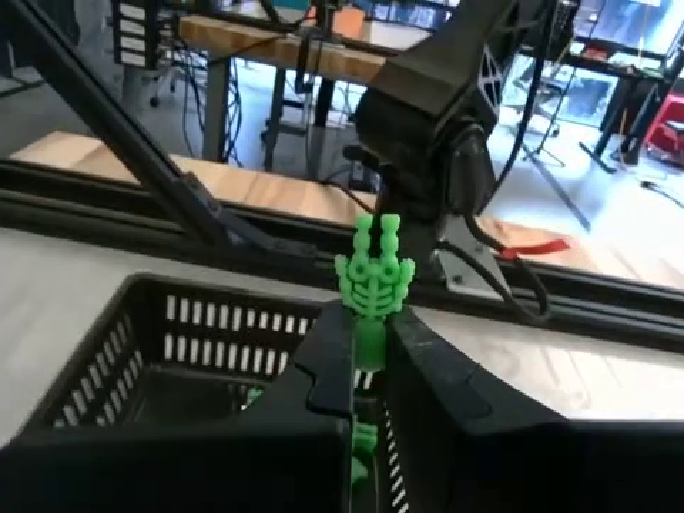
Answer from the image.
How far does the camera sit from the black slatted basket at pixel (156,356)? That's 24.4 cm.
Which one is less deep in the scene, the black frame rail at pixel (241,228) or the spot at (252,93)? It looks like the black frame rail at pixel (241,228) is nearer.
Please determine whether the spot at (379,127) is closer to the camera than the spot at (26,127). yes
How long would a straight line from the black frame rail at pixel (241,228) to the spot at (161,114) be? I'd say 263.9 cm.
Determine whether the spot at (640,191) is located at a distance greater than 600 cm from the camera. no
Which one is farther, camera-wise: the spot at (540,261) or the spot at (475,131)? The spot at (540,261), I'd say.
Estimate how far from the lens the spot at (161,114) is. It's roughly 265.9 cm from the lens.
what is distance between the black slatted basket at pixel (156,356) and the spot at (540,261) That's roughly 35.4 cm.
